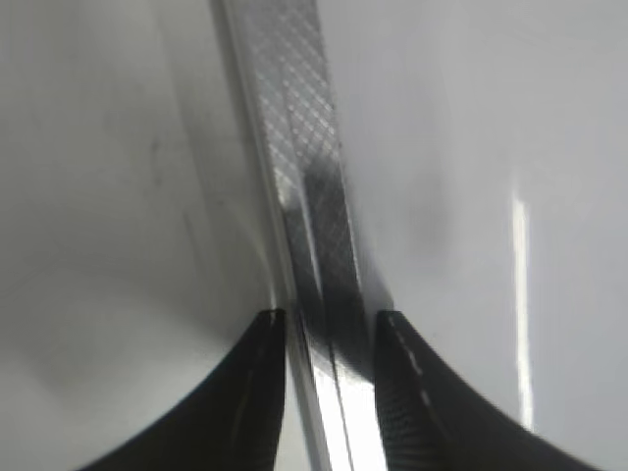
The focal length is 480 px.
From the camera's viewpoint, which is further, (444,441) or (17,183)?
(17,183)

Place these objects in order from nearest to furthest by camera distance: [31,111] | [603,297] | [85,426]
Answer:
[31,111] → [85,426] → [603,297]

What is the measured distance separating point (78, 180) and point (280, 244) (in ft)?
0.150

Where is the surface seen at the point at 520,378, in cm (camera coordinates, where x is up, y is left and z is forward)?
(-5.0, -6.5, 15.2)

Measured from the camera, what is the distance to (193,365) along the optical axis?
0.406 ft

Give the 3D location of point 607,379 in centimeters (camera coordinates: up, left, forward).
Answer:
(-5.4, -9.9, 16.4)

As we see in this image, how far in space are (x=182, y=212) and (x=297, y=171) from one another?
0.091ft

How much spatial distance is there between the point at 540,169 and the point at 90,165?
0.367ft

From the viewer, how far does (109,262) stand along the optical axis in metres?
0.109

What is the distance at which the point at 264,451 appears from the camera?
9.1cm

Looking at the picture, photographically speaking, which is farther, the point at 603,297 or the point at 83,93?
the point at 603,297

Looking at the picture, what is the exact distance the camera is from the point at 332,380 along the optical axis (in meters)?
0.125

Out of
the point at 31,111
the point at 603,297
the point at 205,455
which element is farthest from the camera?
the point at 603,297

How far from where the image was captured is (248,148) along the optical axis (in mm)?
108

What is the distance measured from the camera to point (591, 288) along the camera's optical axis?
14.9 cm

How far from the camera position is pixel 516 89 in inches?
4.89

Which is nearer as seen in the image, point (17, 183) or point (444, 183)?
point (17, 183)

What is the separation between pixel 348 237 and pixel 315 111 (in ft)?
0.100

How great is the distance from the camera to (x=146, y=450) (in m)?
0.065

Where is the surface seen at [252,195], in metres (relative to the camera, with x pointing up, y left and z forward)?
(0.005, 0.014, 0.111)

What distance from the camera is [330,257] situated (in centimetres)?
11.5

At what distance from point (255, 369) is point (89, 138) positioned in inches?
2.30

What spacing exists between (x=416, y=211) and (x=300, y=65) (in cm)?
4.7
